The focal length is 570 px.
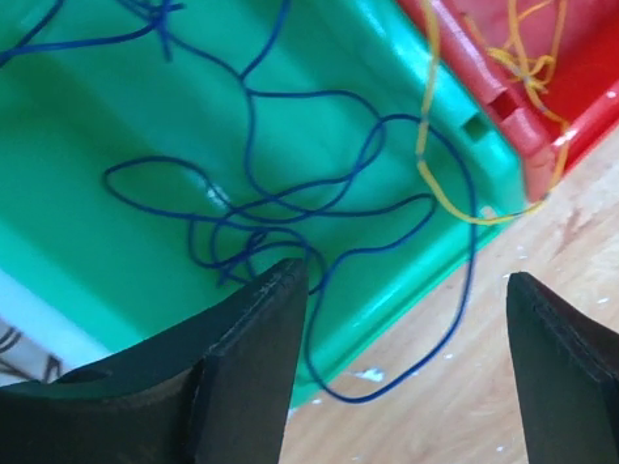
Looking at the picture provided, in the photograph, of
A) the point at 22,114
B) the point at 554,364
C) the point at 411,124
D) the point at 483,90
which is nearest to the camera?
the point at 554,364

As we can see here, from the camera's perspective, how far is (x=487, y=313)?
261 millimetres

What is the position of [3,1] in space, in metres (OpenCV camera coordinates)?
(-0.087, -0.067, 0.176)

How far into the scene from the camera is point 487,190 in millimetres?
166

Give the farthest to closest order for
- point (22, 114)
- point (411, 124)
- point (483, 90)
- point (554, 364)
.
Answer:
point (411, 124), point (22, 114), point (483, 90), point (554, 364)

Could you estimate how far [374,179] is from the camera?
0.231m

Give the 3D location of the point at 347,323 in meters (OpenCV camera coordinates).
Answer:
(0.015, 0.033, 0.208)

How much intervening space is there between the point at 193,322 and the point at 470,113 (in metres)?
0.091

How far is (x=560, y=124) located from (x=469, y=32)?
0.218 feet

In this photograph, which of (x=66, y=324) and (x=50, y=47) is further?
(x=50, y=47)

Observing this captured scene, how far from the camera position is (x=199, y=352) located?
0.296 feet

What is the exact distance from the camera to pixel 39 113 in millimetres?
208

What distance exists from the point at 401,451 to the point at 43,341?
0.186 m

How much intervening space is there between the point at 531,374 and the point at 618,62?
137mm

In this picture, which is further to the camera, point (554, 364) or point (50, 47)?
point (50, 47)

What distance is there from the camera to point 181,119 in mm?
220

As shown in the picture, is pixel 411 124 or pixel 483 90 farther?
pixel 411 124

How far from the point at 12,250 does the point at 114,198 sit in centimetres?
5.6

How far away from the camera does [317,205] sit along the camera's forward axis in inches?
9.22

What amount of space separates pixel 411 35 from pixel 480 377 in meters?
0.189

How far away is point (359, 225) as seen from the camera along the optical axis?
237 mm

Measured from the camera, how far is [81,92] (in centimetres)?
21.6

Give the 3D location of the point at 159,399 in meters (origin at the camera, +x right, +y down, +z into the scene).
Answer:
(-0.016, 0.019, 0.068)
